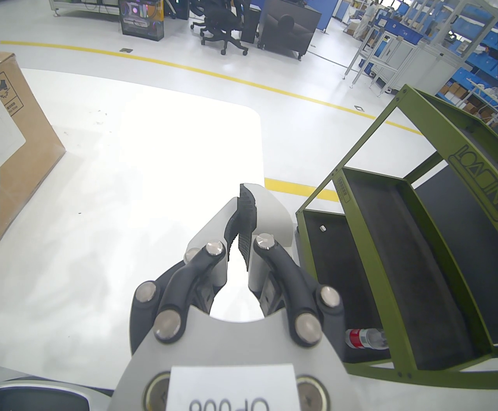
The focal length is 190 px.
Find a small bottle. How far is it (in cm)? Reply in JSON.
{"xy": [365, 338], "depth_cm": 62.6}
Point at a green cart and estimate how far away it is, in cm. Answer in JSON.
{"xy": [389, 234], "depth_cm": 63.0}
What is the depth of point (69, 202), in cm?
28.5
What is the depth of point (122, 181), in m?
0.326
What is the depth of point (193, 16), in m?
3.084
